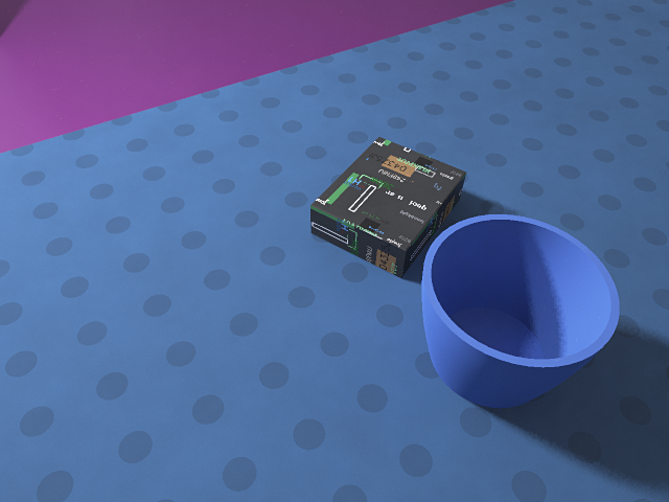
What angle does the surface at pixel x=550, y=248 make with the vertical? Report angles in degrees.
6 deg.
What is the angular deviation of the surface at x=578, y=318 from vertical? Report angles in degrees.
11 deg.
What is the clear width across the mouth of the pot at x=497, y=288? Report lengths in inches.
4 inches.
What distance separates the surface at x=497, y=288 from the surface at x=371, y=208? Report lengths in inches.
4 inches.
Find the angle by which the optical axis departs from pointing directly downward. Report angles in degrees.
41 deg.
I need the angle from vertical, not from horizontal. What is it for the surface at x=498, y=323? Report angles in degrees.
90 deg.
